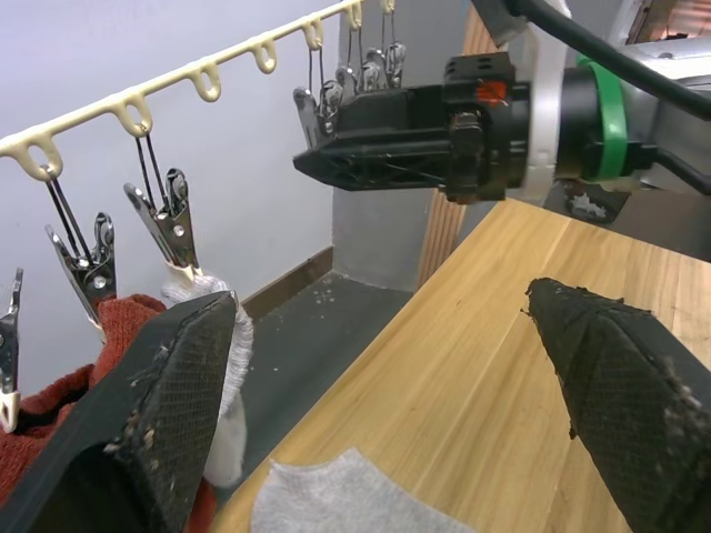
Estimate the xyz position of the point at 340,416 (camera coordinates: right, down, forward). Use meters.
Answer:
(-0.010, 0.118, 0.336)

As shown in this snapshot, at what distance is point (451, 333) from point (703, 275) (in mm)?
321

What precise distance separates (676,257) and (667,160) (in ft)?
1.46

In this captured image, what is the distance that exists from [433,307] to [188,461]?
388mm

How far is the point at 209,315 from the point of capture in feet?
0.28

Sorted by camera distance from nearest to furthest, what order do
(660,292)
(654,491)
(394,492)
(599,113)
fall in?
1. (654,491)
2. (599,113)
3. (394,492)
4. (660,292)

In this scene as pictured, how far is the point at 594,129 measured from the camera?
17.0cm

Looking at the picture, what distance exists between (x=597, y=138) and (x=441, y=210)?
0.40 metres

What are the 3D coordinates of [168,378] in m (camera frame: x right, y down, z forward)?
(-0.028, 0.017, 0.066)

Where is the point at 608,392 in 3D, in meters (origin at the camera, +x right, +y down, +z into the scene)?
(0.044, 0.022, 0.074)

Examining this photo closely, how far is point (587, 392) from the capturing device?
3.18 inches

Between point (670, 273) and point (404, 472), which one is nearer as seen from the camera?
point (404, 472)

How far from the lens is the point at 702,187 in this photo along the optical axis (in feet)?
0.53

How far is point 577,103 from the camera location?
16.9 centimetres

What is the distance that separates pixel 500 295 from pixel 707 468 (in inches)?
16.60

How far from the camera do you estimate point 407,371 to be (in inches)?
14.68

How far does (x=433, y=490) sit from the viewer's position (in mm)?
294

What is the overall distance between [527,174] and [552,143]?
0.61 inches

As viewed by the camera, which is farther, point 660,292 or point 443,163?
point 660,292

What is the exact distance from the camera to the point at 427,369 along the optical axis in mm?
376

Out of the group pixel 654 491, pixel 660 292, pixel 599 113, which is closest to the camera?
pixel 654 491

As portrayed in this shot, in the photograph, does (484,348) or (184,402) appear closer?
(184,402)

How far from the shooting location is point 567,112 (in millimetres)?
170
